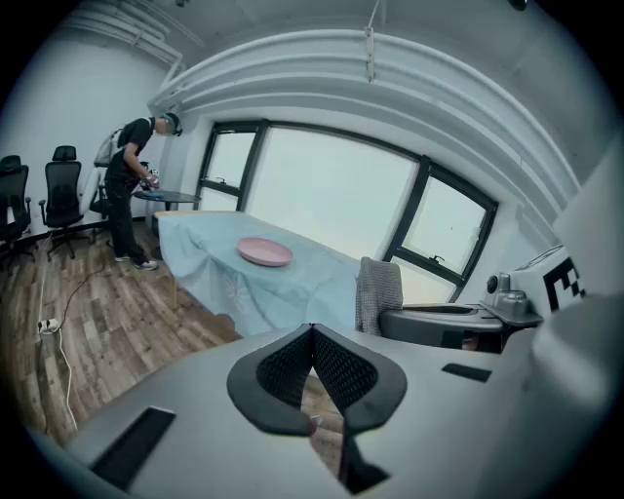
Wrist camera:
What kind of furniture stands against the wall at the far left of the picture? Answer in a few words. Black office chairs
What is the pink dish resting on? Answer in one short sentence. The pink dish is on a table covered with a light blue cloth.
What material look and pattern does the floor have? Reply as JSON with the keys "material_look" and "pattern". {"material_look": "wood", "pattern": "planks"}
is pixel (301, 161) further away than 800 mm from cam Yes
